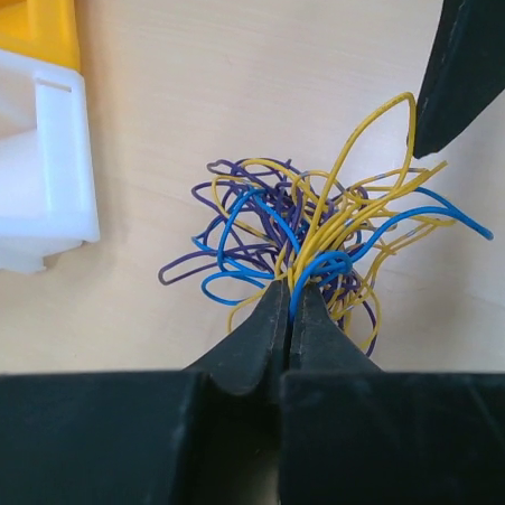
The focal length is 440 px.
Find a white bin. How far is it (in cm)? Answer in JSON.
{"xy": [22, 175], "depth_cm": 30.8}
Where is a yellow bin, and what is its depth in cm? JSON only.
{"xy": [12, 9], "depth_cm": 34.9}
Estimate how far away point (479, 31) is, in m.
0.124
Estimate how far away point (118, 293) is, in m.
0.277
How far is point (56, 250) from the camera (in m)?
0.278
